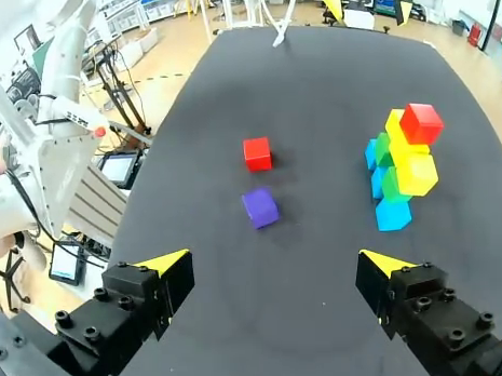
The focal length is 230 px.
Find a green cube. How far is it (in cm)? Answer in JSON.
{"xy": [382, 157], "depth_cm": 24.1}
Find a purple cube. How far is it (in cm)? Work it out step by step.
Position in the image: (258, 202)
Edges: (253, 190), (268, 224)
Span in pixels = √((268 - 253)² + (224 - 190)²) = 37 px
Actual span ≈ 4.0 cm
Depth = focal length · actual span / span in pixels = 230 · 4.0 / 37 = 24.9 cm
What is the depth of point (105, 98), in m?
1.83
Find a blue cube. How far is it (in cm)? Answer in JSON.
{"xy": [395, 214], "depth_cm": 22.1}
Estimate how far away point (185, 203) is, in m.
0.27
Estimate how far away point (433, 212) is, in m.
0.25
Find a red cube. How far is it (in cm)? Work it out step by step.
Position in the image: (256, 148)
Edges: (255, 139), (259, 170)
Span in pixels = √((259 - 255)² + (170 - 139)²) = 31 px
Actual span ≈ 3.9 cm
Depth = focal length · actual span / span in pixels = 230 · 3.9 / 31 = 28.9 cm
